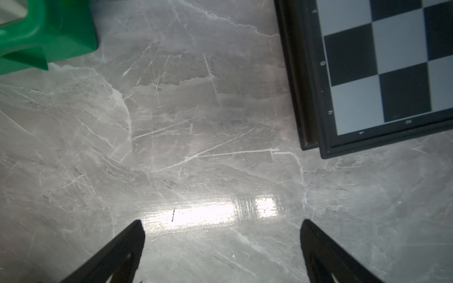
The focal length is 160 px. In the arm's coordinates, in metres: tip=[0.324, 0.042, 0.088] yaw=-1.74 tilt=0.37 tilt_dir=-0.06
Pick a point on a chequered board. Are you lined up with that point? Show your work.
Chequered board: pixel (389, 40)
Spot straight below the gripper: (226, 181)
Offset right in the picture ≈ 0.121 m
Offset up in the picture ≈ 0.117 m
Picture right, in the arm's axes = (cos(yaw), sin(yaw)) = (cos(-1.74), sin(-1.74)) = (-0.168, -0.986)
Picture up, in the arm's axes = (-sin(yaw), cos(yaw)) = (0.986, -0.168)
Move = offset right × picture right + offset up × picture up = 0.121 × (-0.168, -0.986) + 0.117 × (0.986, -0.168) = (0.095, -0.139) m
New position = tip + move = (0.324, 0.042) + (0.095, -0.139) = (0.419, -0.097) m
Distance to move = √(0.095² + (-0.139)²) = 0.168 m
Lined up (within 0.02 m)? 0.168 ≥ 0.02, so no
